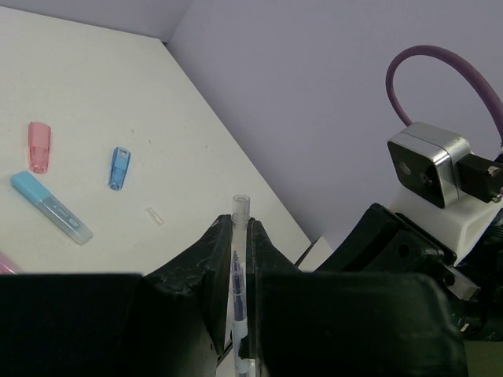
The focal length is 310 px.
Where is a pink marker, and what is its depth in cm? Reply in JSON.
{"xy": [39, 131], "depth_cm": 43.9}
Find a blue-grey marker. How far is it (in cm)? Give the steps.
Position in the image: (23, 181)
Endpoints: (16, 174), (86, 240)
Apparent size = √((86 − 16)² + (240 − 174)²) = 96 px
Real size ≈ 11.7 cm
Distance from the camera = focal length × real size / apparent size = 310 × 11.7 / 96 = 37.8 cm
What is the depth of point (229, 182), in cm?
69.2
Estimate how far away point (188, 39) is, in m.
0.85
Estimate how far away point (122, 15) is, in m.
0.71
